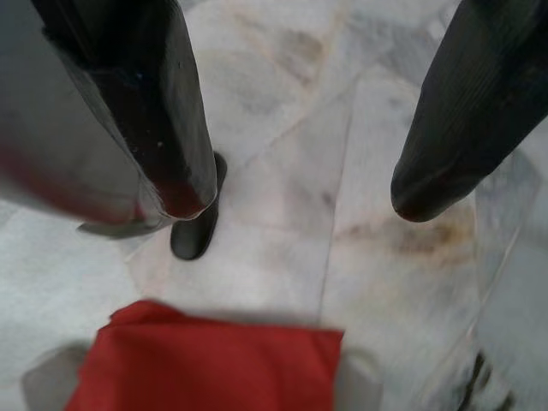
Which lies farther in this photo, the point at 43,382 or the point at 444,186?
the point at 43,382

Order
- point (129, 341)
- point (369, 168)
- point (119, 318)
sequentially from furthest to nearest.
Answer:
point (369, 168)
point (119, 318)
point (129, 341)

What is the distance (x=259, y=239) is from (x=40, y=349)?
406 millimetres

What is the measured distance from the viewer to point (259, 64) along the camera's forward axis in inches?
24.99

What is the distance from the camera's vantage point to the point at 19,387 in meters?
0.543

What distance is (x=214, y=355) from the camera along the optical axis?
17.72 inches

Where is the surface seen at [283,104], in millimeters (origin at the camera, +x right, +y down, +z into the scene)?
(13, -196, 626)

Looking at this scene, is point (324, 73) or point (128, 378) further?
point (324, 73)

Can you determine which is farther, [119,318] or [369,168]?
[369,168]

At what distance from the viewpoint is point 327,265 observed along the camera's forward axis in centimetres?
59.3

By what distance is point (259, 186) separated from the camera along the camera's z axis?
1.986 feet

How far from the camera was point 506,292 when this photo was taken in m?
0.599

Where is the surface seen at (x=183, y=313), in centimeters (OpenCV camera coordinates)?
(-15.6, 17.3, 56.5)

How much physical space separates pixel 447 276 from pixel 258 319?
1.131 feet

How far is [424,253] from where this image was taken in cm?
60.5

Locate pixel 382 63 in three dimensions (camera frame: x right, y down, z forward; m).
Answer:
(0.204, -0.284, 0.647)

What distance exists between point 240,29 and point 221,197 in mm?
330

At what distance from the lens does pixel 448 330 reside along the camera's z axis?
1.921 ft

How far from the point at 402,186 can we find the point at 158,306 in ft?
1.759

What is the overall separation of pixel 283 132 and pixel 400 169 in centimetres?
53.8

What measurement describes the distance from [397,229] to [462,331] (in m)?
0.208

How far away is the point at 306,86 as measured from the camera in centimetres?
63.3

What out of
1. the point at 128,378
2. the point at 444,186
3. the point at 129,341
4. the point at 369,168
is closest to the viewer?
the point at 444,186
